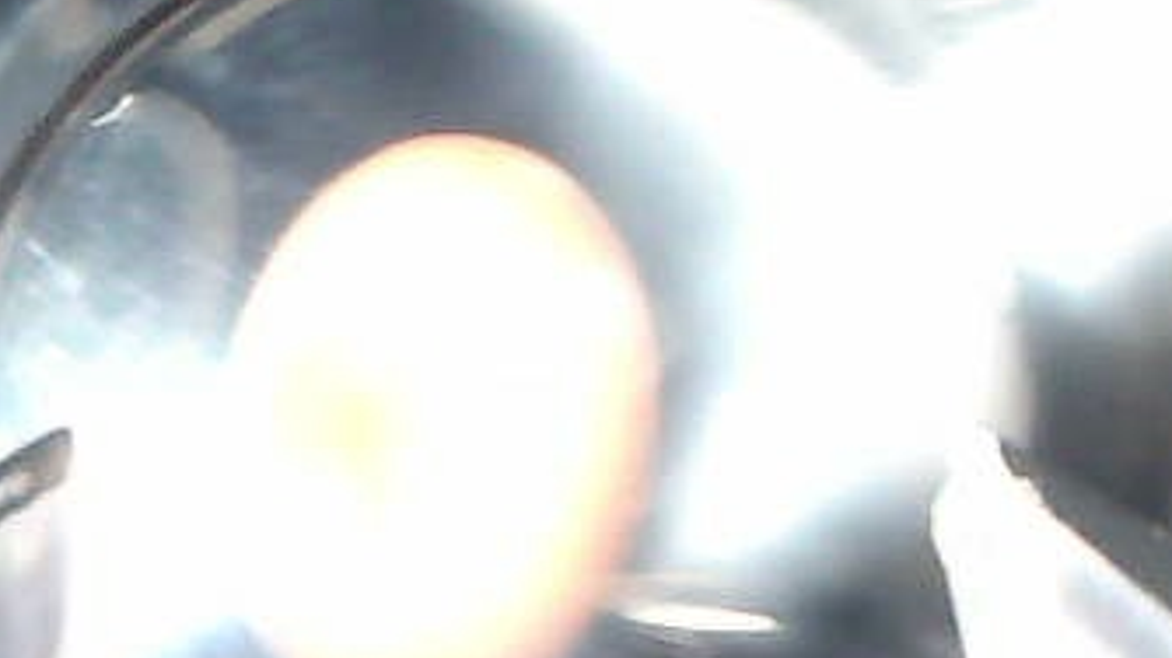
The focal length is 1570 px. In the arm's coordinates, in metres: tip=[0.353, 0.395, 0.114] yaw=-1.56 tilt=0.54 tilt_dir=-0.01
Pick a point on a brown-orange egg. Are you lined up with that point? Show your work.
Brown-orange egg: at (446, 418)
Spot straight below the gripper: (511, 453)
Offset right in the image ≈ -0.008 m
Offset up in the image ≈ 0.005 m
Image right, in the arm's axes = (cos(yaw), sin(yaw)) = (cos(-1.56), sin(-1.56)) = (0.011, -1.000)
Image up, in the arm's axes = (-sin(yaw), cos(yaw)) = (1.000, 0.011)
Move = offset right · image right + offset up · image up = -0.008 · (0.011, -1.000) + 0.005 · (1.000, 0.011) = (0.005, 0.008) m
New position = tip + move = (0.353, 0.395) + (0.005, 0.008) = (0.358, 0.403) m
Distance to move = √(0.005² + 0.008²) = 0.009 m
Lined up (within 0.02 m)? 0.009 < 0.02, so yes
